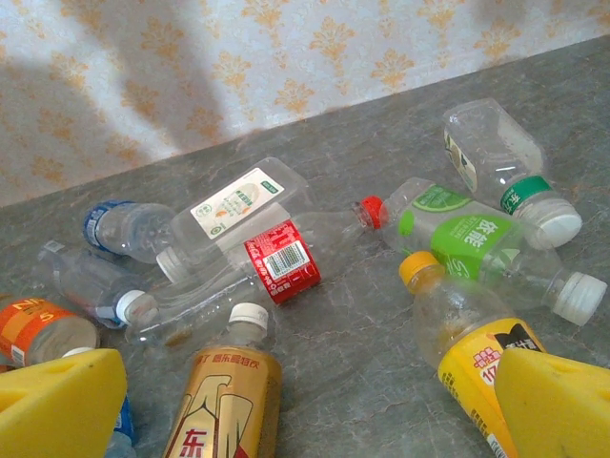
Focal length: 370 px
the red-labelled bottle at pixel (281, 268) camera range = 30.3 cm.
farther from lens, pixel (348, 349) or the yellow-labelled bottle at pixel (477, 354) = Pixel (348, 349).
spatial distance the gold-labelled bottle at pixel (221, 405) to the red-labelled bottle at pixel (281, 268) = 11.3 cm.
